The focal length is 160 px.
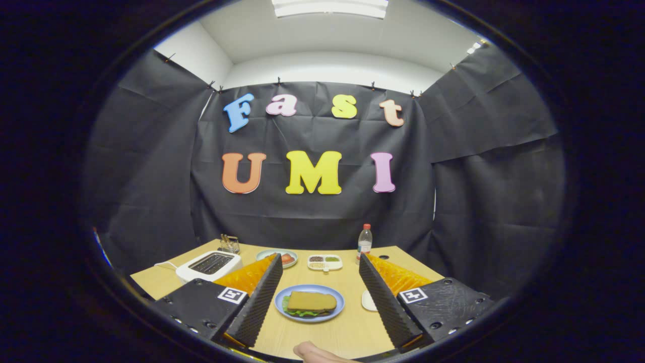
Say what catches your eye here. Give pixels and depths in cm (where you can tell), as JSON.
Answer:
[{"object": "wooden bench", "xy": [347, 327]}, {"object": "shallow dish", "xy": [289, 261], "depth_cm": 65.3}, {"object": "white toaster", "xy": [209, 265], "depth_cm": 27.8}, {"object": "small wire rack", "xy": [229, 244]}, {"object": "small white dish", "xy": [368, 301], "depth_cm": 36.2}, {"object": "blue plate", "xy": [309, 303], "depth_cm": 29.7}]

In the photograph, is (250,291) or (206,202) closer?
(250,291)

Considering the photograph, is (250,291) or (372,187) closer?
(250,291)

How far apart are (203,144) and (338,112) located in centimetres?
103.1

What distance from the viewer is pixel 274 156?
1.00 m

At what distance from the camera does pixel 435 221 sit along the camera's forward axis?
0.95 m

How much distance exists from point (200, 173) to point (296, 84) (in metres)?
1.05

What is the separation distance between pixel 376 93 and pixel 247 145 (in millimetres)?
1109

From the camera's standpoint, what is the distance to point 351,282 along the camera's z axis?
1.676 feet

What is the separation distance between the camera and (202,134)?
879mm

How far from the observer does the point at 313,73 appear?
1058 mm

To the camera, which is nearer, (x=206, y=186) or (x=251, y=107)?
(x=206, y=186)

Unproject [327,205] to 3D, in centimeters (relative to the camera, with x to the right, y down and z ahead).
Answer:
(0.1, 14.4, 100.0)

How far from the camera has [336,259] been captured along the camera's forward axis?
2.296 feet

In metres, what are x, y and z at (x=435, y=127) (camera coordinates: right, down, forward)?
(0.817, -0.503, 0.949)

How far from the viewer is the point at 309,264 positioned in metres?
0.64

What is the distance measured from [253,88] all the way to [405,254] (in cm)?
172.3

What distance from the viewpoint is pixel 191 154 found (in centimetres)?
81.8
